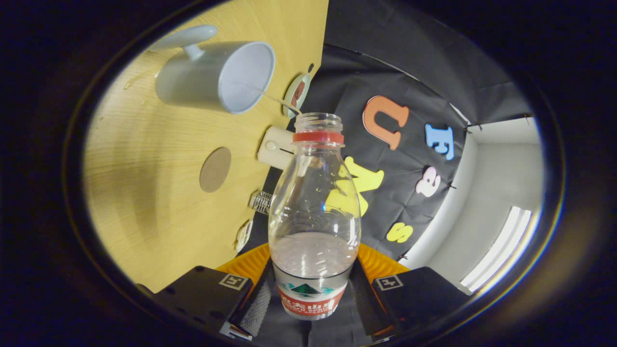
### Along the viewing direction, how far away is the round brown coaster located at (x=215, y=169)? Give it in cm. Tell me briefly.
29.7 cm from the camera.

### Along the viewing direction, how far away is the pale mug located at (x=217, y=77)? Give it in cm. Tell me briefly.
7.7 cm from the camera.

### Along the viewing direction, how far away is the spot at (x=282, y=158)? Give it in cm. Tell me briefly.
46.8 cm from the camera.

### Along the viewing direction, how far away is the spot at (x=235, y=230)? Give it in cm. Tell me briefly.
62.1 cm from the camera.

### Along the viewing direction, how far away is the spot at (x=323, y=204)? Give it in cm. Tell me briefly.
8.2 cm from the camera.

